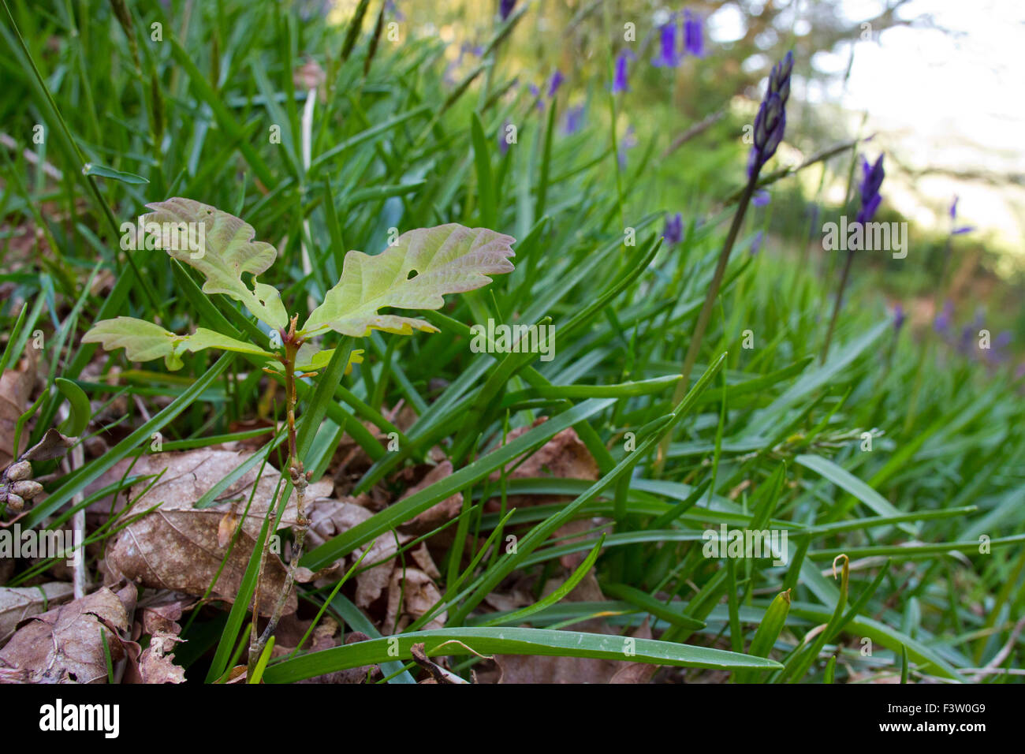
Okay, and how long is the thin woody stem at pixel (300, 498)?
approximately 9.8 cm
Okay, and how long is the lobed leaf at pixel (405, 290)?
approximately 6.1 cm
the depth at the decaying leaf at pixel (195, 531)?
approximately 27.6 cm
